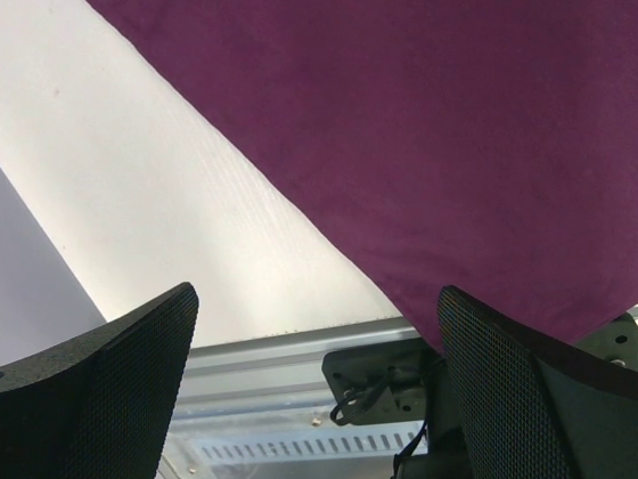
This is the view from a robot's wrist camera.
- closest to cam between the rail located at (289, 346) and the surface at (120, 391)?
- the surface at (120, 391)
- Please identify which of the surface at (419, 87) and the surface at (343, 246) is nearest the camera.
- the surface at (419, 87)
- How far do you reckon the rail located at (289, 346) is from the surface at (566, 31)? Spell it out.
- twenty-five centimetres
- which of the surface at (578, 54) and the surface at (227, 446) does the camera see from farther away
- the surface at (227, 446)
- How far does the camera sit from the surface at (566, 31)? Spell it out.
- nineteen centimetres
- Depth estimate for the surface at (341, 314), please. Spell it out.
- thirty centimetres
- Not the pixel distance, the real one: how far is the surface at (419, 87) from the surface at (578, 54)? Spell it out.
- seven centimetres
- If you stretched a string from the surface at (120, 391) straight to the surface at (227, 446), how long would it be? Spell it out.
- thirty-five centimetres
